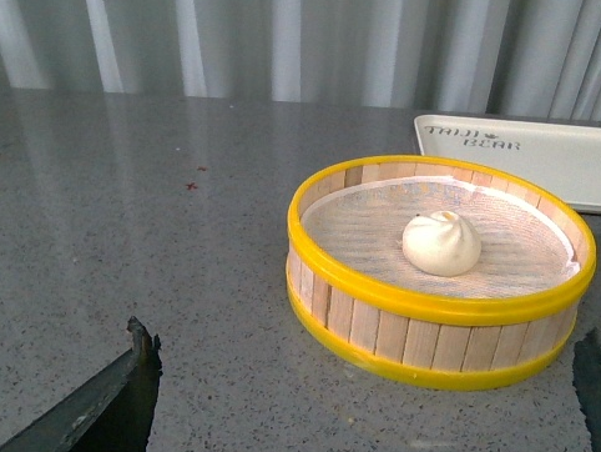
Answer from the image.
the yellow-rimmed wooden steamer basket near (418,343) depth (from camera): 280 millimeters
proximity winner pixel (314,216) vs pixel (545,25): Pixel (314,216)
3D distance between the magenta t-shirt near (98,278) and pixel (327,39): No magenta t-shirt in view
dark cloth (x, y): No dark cloth visible
